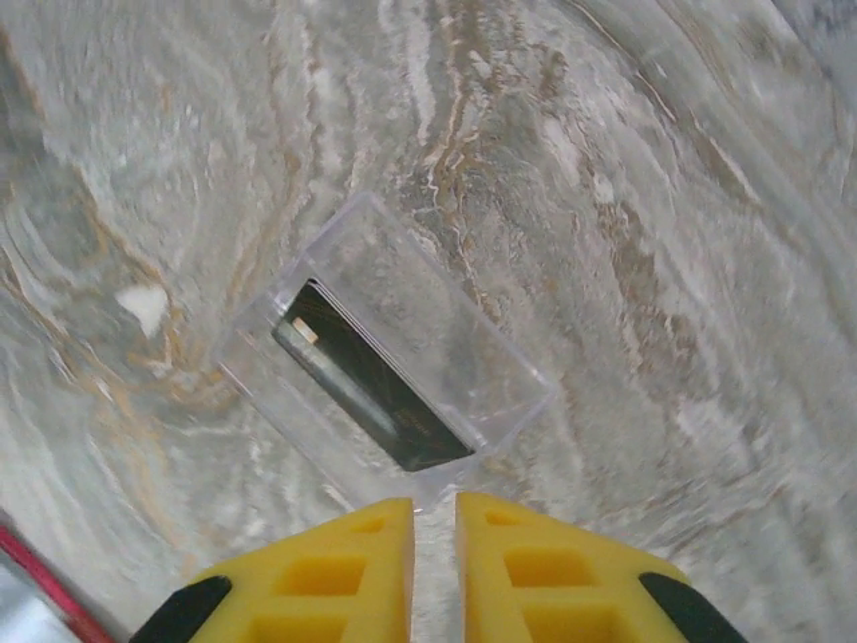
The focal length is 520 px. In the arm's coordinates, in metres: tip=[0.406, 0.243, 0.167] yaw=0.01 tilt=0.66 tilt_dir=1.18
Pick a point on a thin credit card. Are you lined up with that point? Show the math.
Thin credit card: at (316, 331)
Spot straight below the gripper: (340, 454)
Gap right in the image ~ -0.013 m
Gap up in the image ~ 0.050 m
Image right, in the arm's axes = (cos(yaw), sin(yaw)) = (cos(0.01), sin(0.01)) = (1.000, 0.010)
Image up, in the arm's axes = (-sin(yaw), cos(yaw)) = (-0.010, 1.000)
Move = gap right * image right + gap up * image up = -0.013 * (1.000, 0.010) + 0.050 * (-0.010, 1.000) = (-0.013, 0.050) m
Goal = tip + move = (0.406, 0.243) + (-0.013, 0.050) = (0.393, 0.293) m
Distance to move = sqrt((-0.013)**2 + 0.050**2) = 0.052 m
Lined up (within 0.02 m)? 0.052 >= 0.02, so no
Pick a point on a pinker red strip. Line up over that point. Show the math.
Pinker red strip: at (82, 623)
Spot straight below the gripper: (340, 454)
Gap right in the image ~ -0.098 m
Gap up in the image ~ -0.059 m
Image right, in the arm's axes = (cos(yaw), sin(yaw)) = (cos(0.01), sin(0.01)) = (1.000, 0.010)
Image up, in the arm's axes = (-sin(yaw), cos(yaw)) = (-0.010, 1.000)
Move = gap right * image right + gap up * image up = -0.098 * (1.000, 0.010) + (-0.059) * (-0.010, 1.000) = (-0.097, -0.060) m
Goal = tip + move = (0.406, 0.243) + (-0.097, -0.060) = (0.309, 0.183) m
Distance to move = sqrt((-0.097)**2 + (-0.060)**2) = 0.114 m
Lined up already (within 0.02 m)? 0.114 >= 0.02, so no
